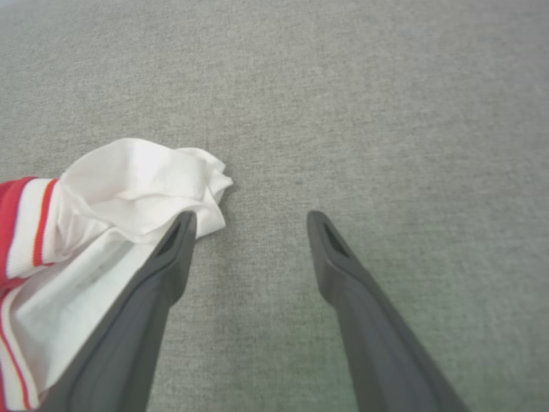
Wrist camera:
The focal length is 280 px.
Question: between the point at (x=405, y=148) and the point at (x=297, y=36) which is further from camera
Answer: Between the point at (x=405, y=148) and the point at (x=297, y=36), the more distant from the lens is the point at (x=297, y=36).

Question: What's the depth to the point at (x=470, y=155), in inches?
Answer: The depth at the point at (x=470, y=155) is 5.2 inches.

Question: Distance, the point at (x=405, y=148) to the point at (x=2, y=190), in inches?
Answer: distance from the point at (x=405, y=148) to the point at (x=2, y=190) is roughly 7.2 inches

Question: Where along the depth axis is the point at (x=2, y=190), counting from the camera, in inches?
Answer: The distance between the camera and the point at (x=2, y=190) comes out to 4.3 inches.

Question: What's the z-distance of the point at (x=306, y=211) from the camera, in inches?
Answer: The depth at the point at (x=306, y=211) is 5.0 inches.

